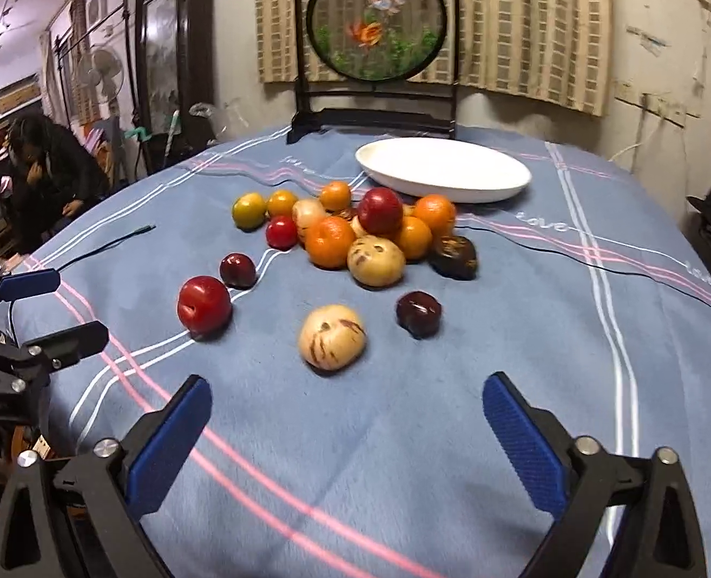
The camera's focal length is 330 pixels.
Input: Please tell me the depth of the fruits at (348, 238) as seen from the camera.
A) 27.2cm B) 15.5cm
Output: A
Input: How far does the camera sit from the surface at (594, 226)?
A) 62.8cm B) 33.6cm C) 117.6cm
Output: B
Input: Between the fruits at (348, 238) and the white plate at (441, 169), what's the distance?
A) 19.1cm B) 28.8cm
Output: B
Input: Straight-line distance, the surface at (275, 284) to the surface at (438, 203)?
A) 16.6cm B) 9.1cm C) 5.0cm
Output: A
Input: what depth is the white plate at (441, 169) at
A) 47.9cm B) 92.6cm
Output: A
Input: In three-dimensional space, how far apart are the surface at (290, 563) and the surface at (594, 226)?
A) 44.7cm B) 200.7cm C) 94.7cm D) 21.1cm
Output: A
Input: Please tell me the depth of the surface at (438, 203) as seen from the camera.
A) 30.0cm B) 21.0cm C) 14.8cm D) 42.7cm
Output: A
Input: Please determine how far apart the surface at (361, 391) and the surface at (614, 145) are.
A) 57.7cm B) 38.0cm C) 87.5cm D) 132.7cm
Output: D
